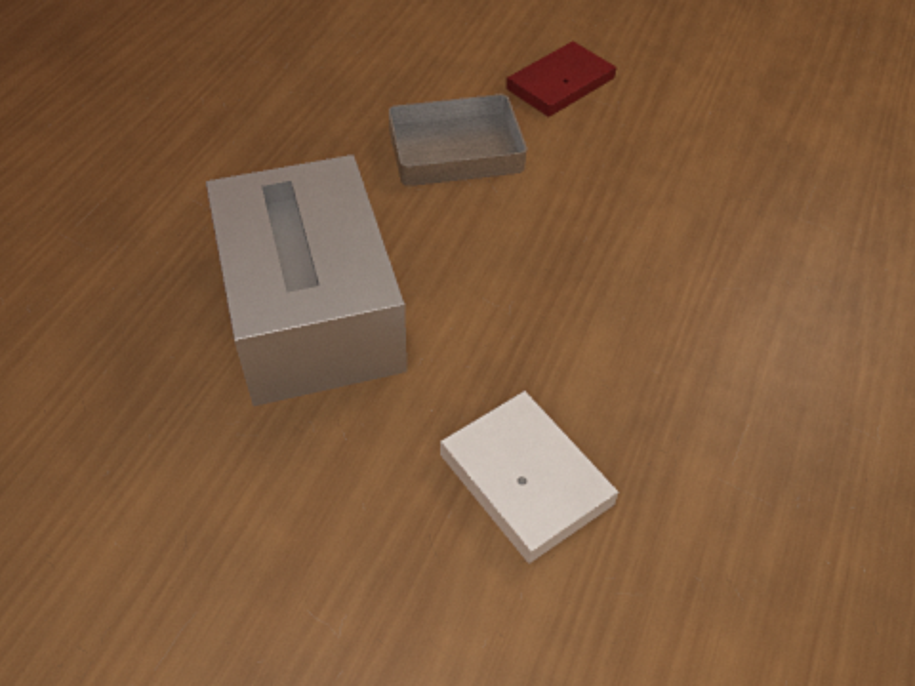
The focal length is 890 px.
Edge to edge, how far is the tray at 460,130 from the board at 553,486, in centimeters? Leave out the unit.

22

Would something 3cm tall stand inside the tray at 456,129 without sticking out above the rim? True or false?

false

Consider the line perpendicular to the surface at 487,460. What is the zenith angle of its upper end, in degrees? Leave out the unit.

0

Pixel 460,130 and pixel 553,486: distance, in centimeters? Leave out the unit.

35

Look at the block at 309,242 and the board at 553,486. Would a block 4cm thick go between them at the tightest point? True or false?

true

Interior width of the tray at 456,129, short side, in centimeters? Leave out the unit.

7

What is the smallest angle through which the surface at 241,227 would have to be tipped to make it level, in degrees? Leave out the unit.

0

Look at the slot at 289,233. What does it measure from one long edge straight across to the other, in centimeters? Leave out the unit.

2

